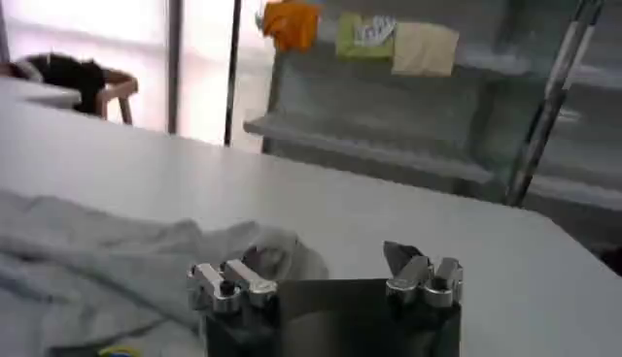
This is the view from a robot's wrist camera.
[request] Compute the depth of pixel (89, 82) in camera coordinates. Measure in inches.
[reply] 67.8
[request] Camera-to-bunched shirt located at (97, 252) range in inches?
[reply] 11.3
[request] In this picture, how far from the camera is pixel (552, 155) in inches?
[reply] 53.7
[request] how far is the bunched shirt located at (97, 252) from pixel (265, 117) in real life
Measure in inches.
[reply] 44.1
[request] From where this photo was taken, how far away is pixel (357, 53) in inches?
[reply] 41.5
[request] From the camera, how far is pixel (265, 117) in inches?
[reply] 53.3
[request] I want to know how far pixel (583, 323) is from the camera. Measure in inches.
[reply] 12.5
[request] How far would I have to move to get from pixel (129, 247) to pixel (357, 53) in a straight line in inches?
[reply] 37.4
